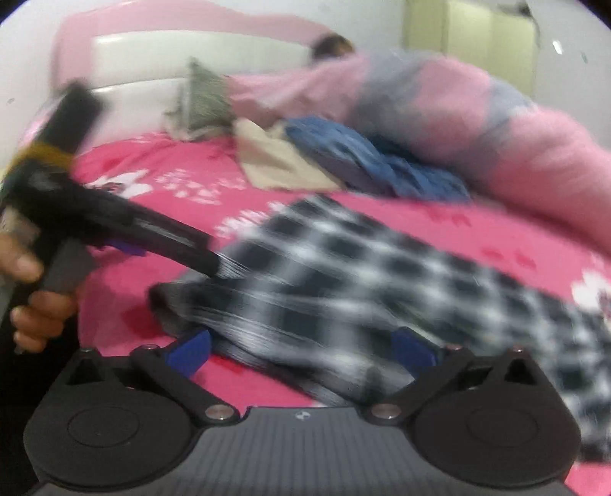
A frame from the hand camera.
Which one's further back, the white headboard @ (172, 50) or the plaid shirt @ (344, 275)?
=> the white headboard
Can you tell how far point (505, 334) is from the camera? No need to be exact.
=> roughly 8 inches
How far away from the viewer does point (240, 71) sit? No need to be exact.
=> roughly 36 inches
What's the straight distance from the white headboard @ (172, 50) over to the plaid shirt @ (344, 275)? No need to be exact.
=> roughly 38 inches
Find the distance between point (370, 323) and the camera. No need to be exact.
=> roughly 8 inches
